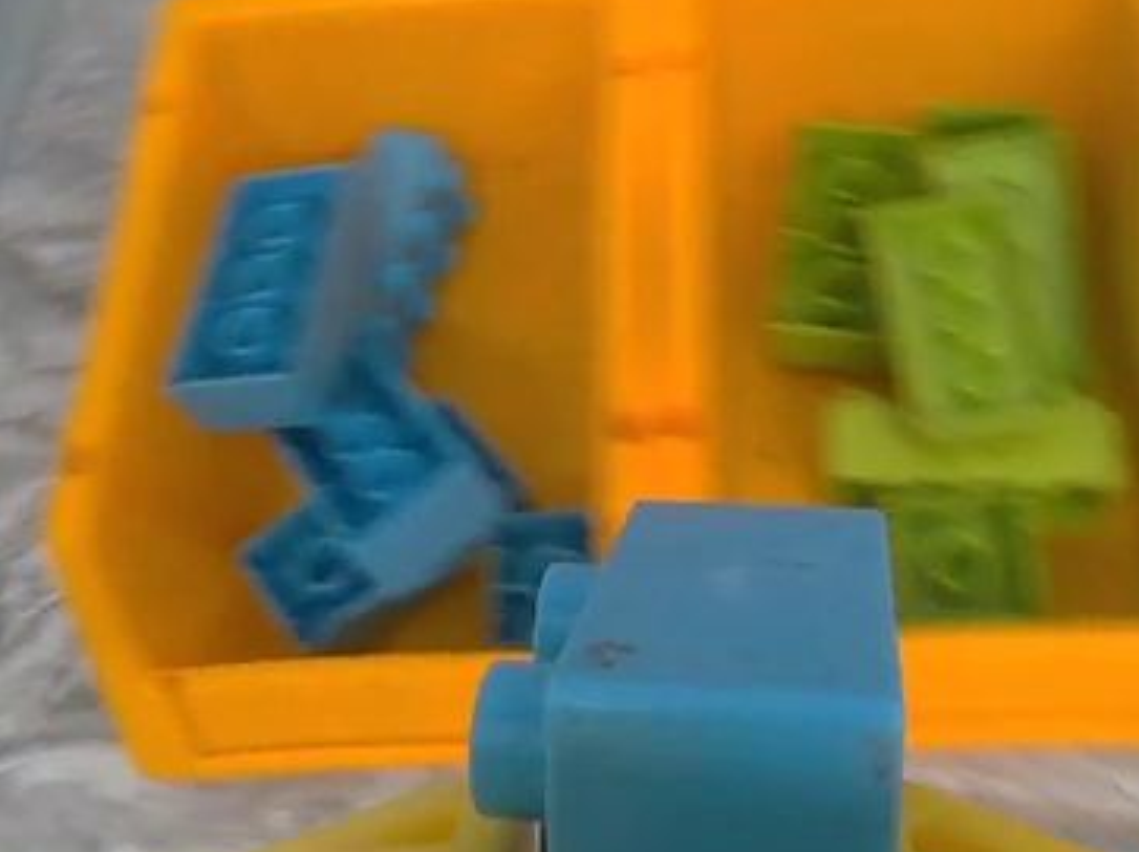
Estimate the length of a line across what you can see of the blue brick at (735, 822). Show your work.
Actual span ~ 1.8 cm
Endpoints: (545, 822), (895, 822)
Span in the image = 895 - 545 = 350 px
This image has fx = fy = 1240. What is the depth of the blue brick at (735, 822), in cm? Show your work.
Distance = focal length * actual span / span in the image = 1240 * 1.8 / 350 = 6.4 cm
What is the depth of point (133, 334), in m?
0.263
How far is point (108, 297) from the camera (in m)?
0.266
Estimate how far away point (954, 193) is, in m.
0.303
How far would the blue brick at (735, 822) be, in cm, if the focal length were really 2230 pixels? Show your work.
Distance = focal length * actual span / span in the image = 2230 * 1.8 / 350 = 11.5 cm
